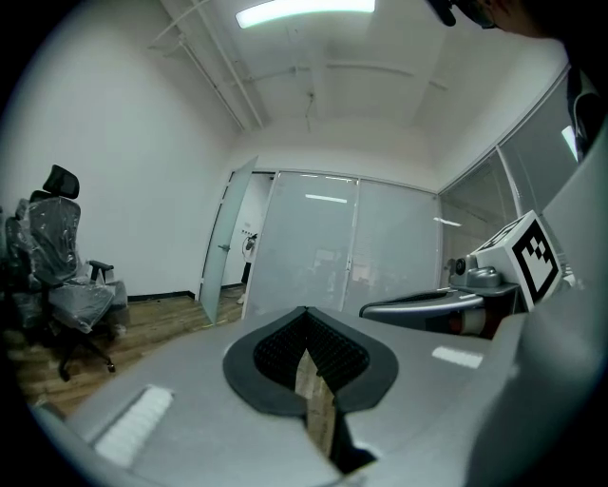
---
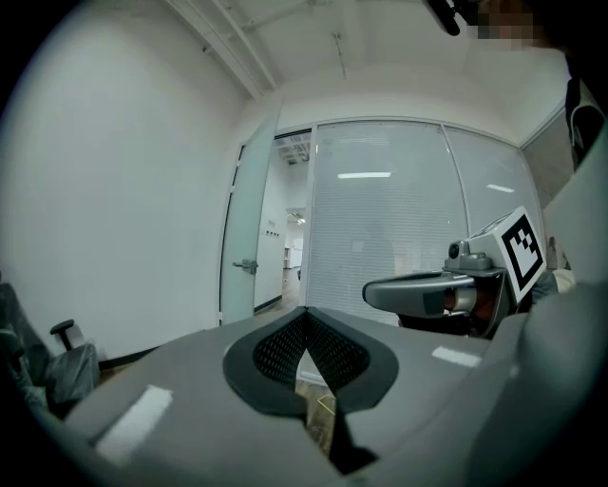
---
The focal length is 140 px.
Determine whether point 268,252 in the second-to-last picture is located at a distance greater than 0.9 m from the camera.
yes
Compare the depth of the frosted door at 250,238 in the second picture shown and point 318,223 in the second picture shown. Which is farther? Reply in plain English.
Point 318,223 in the second picture shown is the farther one.
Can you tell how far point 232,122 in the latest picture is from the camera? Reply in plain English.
About 1.50 m.
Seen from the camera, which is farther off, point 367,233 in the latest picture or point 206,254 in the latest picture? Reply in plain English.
Point 206,254 in the latest picture, I'd say.
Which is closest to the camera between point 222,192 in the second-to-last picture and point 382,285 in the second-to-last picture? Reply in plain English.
Pretty sure it's point 382,285 in the second-to-last picture.
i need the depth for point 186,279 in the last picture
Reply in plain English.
Maybe 1.11 m.
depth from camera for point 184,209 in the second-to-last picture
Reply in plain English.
Maybe 1.72 m.
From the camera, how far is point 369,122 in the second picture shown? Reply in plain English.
1.01 m.
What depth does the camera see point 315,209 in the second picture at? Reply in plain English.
Its depth is about 1.08 m.
